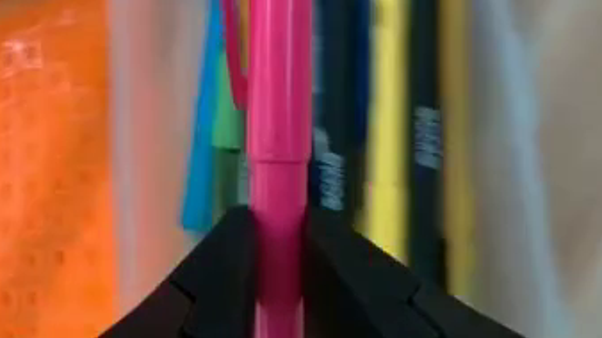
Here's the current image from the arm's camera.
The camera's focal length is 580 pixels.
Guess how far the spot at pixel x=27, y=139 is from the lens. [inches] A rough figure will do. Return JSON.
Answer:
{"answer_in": 11}
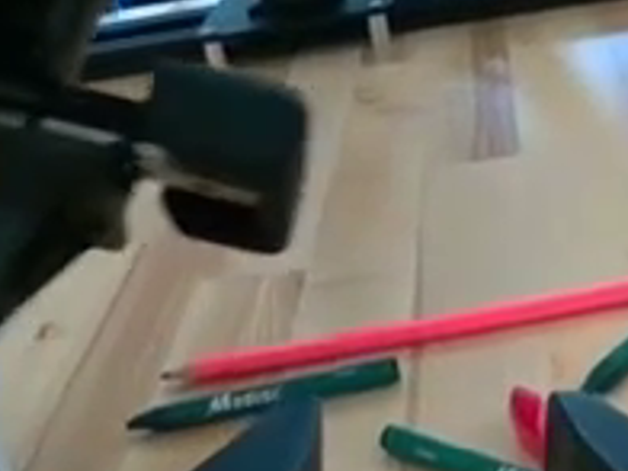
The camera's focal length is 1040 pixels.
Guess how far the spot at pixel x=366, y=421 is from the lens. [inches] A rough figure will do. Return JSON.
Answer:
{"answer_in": 13}
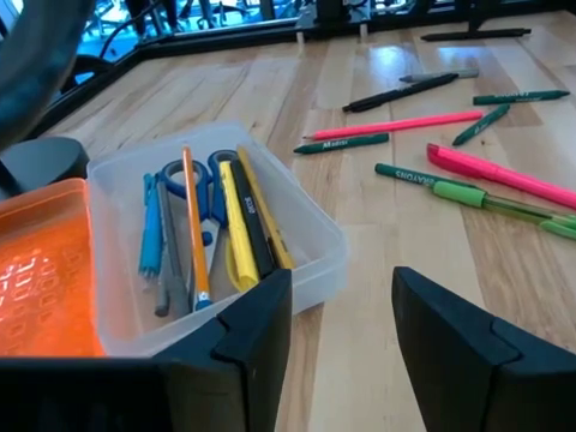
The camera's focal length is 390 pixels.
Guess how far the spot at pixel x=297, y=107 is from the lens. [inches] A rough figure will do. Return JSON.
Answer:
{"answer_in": 18}
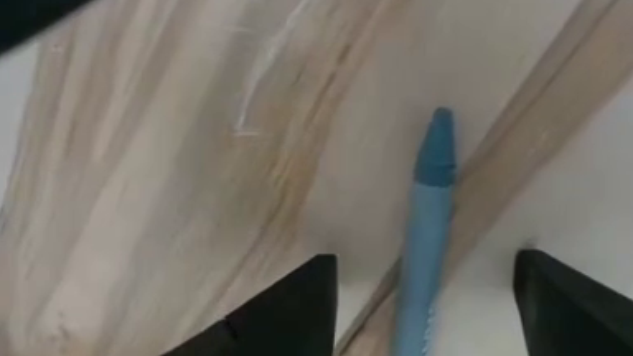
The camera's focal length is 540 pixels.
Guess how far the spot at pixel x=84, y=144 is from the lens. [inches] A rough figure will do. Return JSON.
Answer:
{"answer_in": 4}
